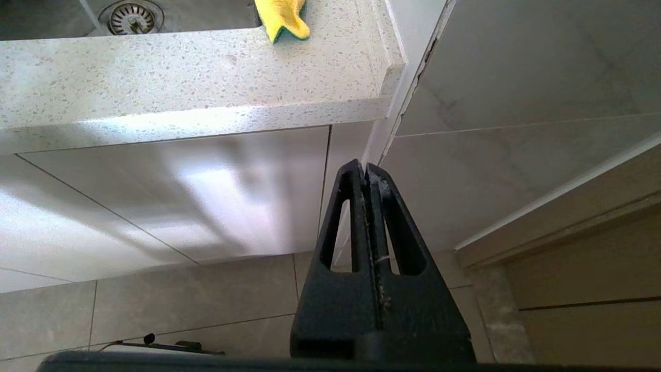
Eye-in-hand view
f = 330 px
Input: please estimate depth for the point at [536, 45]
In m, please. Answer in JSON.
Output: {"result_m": 0.265}
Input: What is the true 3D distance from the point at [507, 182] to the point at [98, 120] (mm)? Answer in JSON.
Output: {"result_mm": 626}
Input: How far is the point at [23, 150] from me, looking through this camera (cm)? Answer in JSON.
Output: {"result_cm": 31.8}
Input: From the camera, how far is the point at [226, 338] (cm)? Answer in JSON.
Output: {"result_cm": 116.3}
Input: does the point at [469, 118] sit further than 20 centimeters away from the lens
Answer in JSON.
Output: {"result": true}
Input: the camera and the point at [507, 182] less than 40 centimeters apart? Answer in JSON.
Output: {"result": false}
